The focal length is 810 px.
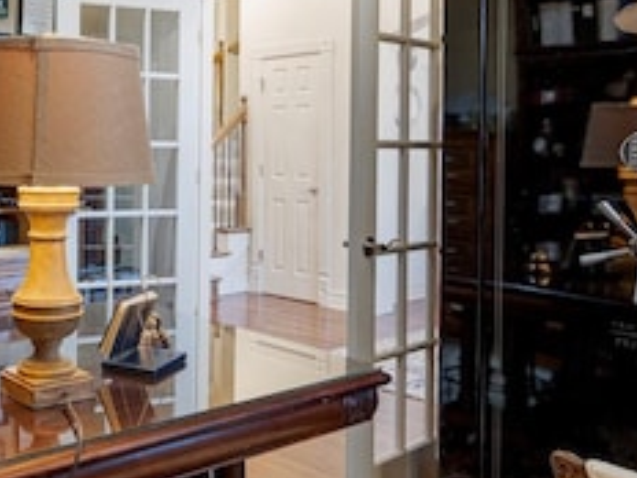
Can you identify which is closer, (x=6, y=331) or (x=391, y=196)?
(x=6, y=331)

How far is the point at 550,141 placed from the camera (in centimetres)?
229

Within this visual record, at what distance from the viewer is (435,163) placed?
2914 millimetres

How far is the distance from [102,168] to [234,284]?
18.2 feet

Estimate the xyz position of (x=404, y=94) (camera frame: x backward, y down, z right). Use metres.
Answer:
(-2.88, -0.49, 0.27)

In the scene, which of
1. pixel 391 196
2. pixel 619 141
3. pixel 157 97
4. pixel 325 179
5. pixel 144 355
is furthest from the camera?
pixel 325 179

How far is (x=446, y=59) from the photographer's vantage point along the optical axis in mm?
2451

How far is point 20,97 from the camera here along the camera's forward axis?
121 centimetres

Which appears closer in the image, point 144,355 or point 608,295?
point 144,355

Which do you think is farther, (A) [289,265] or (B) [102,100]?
(A) [289,265]

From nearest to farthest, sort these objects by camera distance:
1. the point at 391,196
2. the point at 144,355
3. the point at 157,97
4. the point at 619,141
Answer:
the point at 144,355, the point at 619,141, the point at 391,196, the point at 157,97

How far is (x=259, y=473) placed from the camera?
10.6 feet

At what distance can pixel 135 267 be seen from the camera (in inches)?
150

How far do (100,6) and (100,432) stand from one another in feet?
8.87

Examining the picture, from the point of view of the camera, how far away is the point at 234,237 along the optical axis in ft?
22.1

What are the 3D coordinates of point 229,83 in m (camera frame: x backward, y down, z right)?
(-6.85, -1.32, -0.76)

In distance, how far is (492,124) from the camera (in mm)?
2372

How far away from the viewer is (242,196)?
6.88 m

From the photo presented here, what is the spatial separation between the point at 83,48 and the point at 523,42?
139 centimetres

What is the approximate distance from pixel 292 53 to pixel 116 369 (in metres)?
5.21

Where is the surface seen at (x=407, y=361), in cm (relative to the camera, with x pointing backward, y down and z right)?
(-288, 39, 26)

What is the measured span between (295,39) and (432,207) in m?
3.90

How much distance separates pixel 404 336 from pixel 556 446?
62cm
